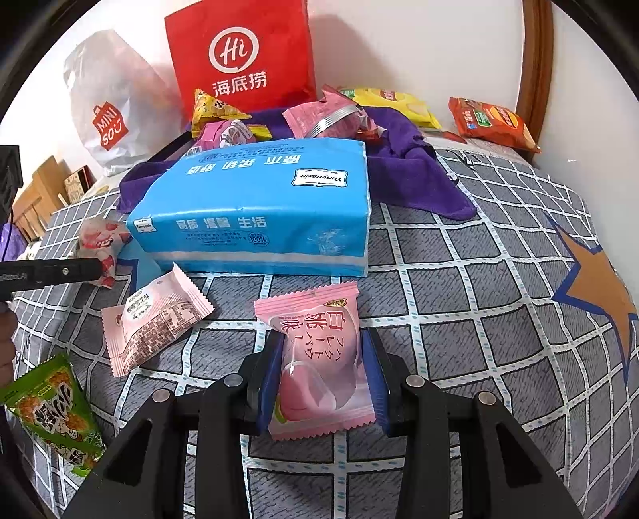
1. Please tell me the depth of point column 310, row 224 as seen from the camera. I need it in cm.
11.4 cm.
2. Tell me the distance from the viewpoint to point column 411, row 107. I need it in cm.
31.9 cm.
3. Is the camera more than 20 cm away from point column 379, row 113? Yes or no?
Yes.
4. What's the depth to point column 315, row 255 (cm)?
13.3 cm.
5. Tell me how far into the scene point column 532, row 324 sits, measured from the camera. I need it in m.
0.113 m.
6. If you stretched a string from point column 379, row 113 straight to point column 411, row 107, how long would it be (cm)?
7.6 cm.
